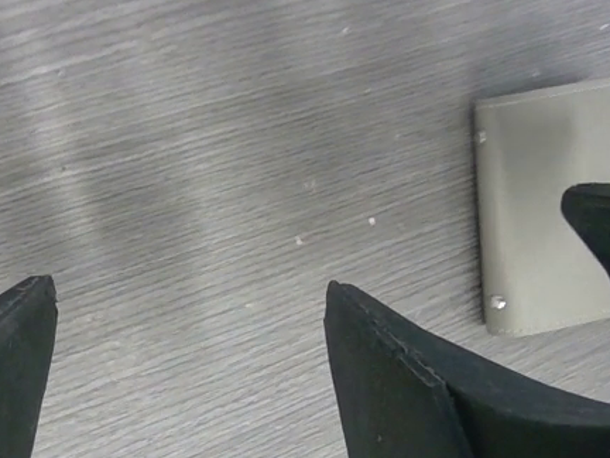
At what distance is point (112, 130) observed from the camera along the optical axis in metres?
0.209

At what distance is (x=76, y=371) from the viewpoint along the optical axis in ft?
0.705

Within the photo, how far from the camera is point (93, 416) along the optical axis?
22.0 cm

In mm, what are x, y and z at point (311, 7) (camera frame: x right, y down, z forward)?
(2, -86, 239)

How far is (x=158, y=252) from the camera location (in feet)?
0.733

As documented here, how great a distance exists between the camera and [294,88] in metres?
0.240

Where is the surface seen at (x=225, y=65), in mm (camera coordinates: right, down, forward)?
(-30, -61, 226)

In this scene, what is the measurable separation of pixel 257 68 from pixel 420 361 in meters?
0.160

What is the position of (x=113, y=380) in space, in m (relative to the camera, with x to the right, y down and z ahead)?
(-0.072, 0.057, 0.222)

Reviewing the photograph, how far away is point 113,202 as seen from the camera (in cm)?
21.3

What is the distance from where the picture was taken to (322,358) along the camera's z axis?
0.263 meters

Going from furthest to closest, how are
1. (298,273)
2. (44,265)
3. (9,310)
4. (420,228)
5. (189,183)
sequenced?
(420,228) → (298,273) → (189,183) → (44,265) → (9,310)

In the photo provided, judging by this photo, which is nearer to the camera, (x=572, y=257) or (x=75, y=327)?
(x=75, y=327)

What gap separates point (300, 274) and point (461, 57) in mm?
117

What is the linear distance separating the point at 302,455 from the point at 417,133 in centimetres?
14.6

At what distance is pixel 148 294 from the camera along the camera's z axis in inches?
8.80

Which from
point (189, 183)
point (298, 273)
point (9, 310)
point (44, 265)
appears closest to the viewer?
point (9, 310)

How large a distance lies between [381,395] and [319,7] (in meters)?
0.174

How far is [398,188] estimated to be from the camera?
269 millimetres

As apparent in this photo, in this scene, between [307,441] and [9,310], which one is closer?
[9,310]

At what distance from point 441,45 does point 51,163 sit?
168 mm

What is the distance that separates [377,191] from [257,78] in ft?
0.232

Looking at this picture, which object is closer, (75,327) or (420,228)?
(75,327)
